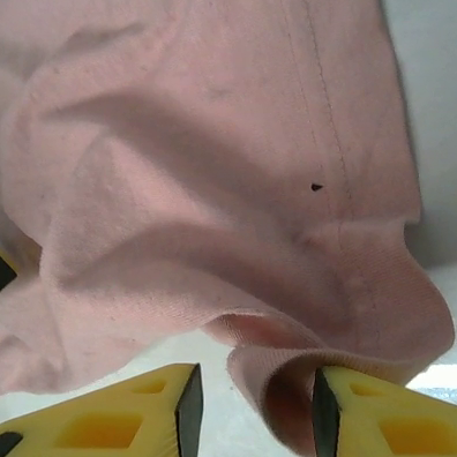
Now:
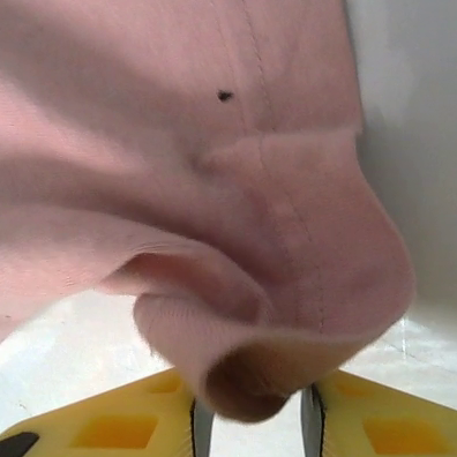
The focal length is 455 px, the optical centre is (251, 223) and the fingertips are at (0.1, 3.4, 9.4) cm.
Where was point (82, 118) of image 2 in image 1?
[211, 198]
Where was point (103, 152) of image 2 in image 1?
[223, 225]
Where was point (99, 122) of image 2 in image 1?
[223, 202]
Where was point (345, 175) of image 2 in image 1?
[398, 253]
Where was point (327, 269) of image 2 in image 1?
[385, 330]
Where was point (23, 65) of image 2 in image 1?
[174, 158]
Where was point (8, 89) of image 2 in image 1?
[162, 174]
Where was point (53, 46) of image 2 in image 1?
[196, 146]
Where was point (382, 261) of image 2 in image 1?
[430, 321]
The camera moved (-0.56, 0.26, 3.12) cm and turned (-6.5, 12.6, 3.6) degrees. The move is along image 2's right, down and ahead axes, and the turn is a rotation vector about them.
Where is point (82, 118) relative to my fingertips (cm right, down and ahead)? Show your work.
In image 1: (211, 198)
Lens distortion: small
With the camera's turn undone = (211, 198) rotated by (6.5, -12.6, -3.6) degrees = (102, 149)
Parallax in y = 149 - 118 = 31 px
Pixels from centre = 149 - 223 = -74 px
Depth = (focal length · move down - pixels from centre · move ahead) / parallax = (455 · 0.26 - (-74) · 3.12) / 31 = (118.3 - (-230.88)) / 31 = 349.18 / 31 = 11.3 cm
Right of the camera = (x - centre x) · depth / focal length = (82 - 251) · 11.3 / 455 = -4.2 cm
Down from the camera = (y - centre y) · depth / focal length = (118 - 223) · 11.3 / 455 = -2.6 cm
From the fingertips = (right, down, depth) - fingertips = (-4.2, -2.6, 11.3) - (0.1, 3.4, 9.4) = (-4.3, -6.0, 1.9) cm
Is that point where the fingertips would close? no
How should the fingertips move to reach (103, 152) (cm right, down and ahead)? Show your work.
In image 1: (223, 225)
Lens distortion: small
With the camera's turn undone = (223, 225) rotated by (6.5, -12.6, -3.6) degrees = (117, 177)
Parallax in y = 177 - 152 = 25 px
Pixels from centre = 177 - 223 = -46 px
Depth = (focal length · move down - pixels from centre · move ahead) / parallax = (455 · 0.26 - (-46) · 3.12) / 25 = (118.3 - (-143.52)) / 25 = 261.82 / 25 = 10.5 cm
Right of the camera = (x - centre x) · depth / focal length = (103 - 251) · 10.5 / 455 = -3.4 cm
Down from the camera = (y - centre y) · depth / focal length = (152 - 223) · 10.5 / 455 = -1.6 cm
From the fingertips = (right, down, depth) - fingertips = (-3.4, -1.6, 10.5) - (0.1, 3.4, 9.4) = (-3.5, -5.0, 1.1) cm
Is that point where the fingertips would close? no
